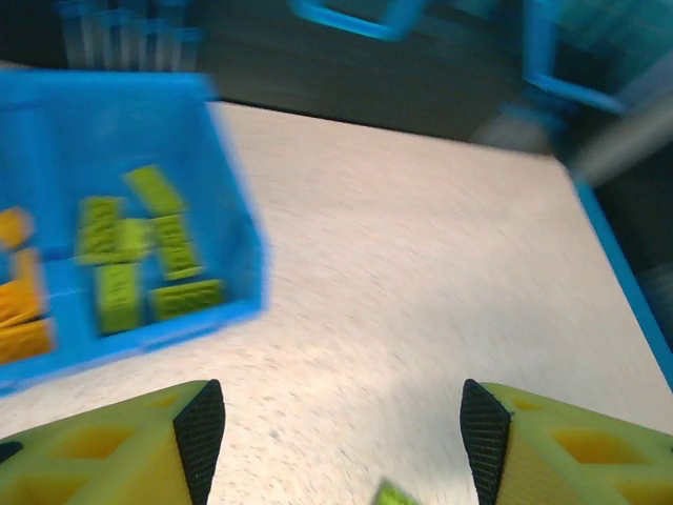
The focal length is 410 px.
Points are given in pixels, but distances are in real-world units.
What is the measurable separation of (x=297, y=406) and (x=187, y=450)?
1.168 feet

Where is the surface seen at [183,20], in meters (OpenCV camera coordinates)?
(-0.171, -0.258, 0.452)

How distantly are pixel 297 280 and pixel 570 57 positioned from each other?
51.2 centimetres

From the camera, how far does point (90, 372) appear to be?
35.3 cm

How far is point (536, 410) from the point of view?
73 mm

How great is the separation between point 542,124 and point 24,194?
0.751 meters

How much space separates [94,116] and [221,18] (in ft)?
0.600

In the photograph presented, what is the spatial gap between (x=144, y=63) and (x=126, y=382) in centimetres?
37.0

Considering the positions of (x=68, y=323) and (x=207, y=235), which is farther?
(x=207, y=235)

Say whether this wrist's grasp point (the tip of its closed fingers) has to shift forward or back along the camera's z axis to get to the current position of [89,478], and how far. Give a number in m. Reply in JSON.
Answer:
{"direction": "back", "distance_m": 0.037}

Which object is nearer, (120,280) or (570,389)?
(120,280)

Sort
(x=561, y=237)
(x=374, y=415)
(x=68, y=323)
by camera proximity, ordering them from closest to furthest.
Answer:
1. (x=68, y=323)
2. (x=374, y=415)
3. (x=561, y=237)

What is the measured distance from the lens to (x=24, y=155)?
0.303 meters

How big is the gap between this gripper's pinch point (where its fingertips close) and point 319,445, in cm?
34.5

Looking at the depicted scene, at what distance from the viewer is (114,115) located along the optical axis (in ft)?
1.282

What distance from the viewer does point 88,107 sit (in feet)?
1.220

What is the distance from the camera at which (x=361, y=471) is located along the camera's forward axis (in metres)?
0.404

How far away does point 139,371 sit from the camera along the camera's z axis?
1.209 ft

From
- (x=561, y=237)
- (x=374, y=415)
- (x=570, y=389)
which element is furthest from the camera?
(x=561, y=237)

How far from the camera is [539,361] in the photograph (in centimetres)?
56.4

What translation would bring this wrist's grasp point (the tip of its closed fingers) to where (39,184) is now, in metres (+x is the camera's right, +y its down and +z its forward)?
(-0.220, -0.084, 0.204)

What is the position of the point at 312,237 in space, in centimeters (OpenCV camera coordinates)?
(-2.9, -1.8, 51.0)

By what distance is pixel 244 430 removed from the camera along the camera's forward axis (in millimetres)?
380

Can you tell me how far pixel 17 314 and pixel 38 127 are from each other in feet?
0.498

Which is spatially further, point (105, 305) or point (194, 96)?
point (194, 96)

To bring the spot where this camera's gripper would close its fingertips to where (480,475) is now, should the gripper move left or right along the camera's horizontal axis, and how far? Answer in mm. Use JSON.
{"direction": "right", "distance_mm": 28}

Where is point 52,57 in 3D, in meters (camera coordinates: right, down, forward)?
(-0.326, -0.223, 0.465)
